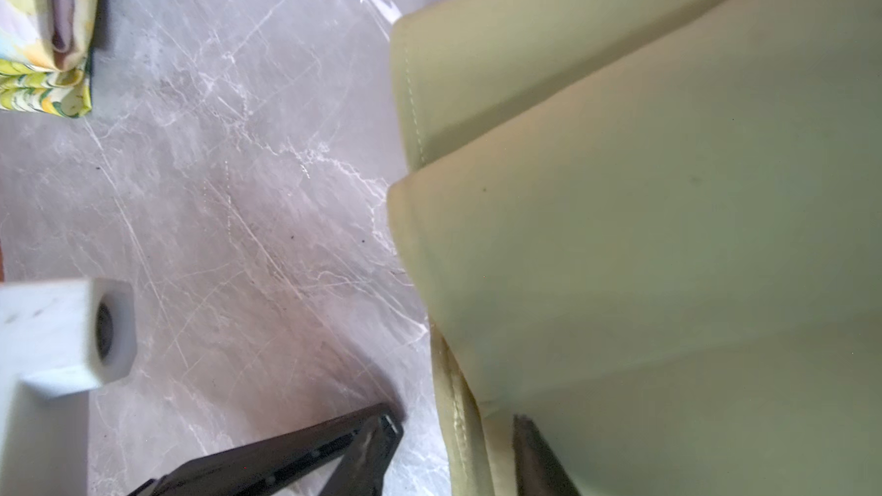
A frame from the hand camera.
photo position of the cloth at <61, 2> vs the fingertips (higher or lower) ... higher
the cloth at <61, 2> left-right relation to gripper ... left
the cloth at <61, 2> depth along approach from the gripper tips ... 17 cm
